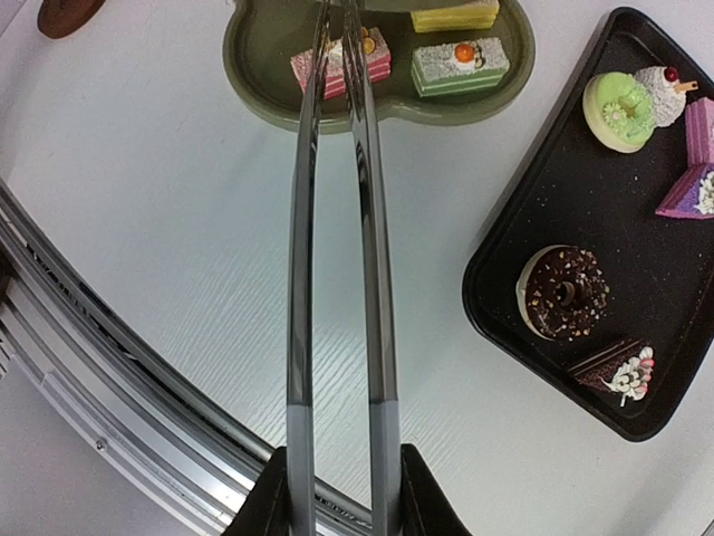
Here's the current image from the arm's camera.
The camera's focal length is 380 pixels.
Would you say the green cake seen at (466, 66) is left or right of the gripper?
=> right
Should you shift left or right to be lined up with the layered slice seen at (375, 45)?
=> right
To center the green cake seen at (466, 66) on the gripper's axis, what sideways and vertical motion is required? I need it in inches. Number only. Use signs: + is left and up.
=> (-3.4, 4.4)
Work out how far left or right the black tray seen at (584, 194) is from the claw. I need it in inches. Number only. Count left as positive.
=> -7.4
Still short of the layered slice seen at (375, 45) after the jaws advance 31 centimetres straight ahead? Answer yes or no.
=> no
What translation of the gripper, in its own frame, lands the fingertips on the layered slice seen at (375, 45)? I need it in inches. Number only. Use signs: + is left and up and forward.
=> (-0.8, 4.8, 8.7)
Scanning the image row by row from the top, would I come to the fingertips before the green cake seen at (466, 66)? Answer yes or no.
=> no
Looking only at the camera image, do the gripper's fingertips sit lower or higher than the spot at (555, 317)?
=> lower
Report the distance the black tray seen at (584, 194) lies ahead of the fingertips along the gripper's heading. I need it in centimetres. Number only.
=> 19.7
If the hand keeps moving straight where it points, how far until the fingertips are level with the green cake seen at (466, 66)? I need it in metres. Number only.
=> 0.212
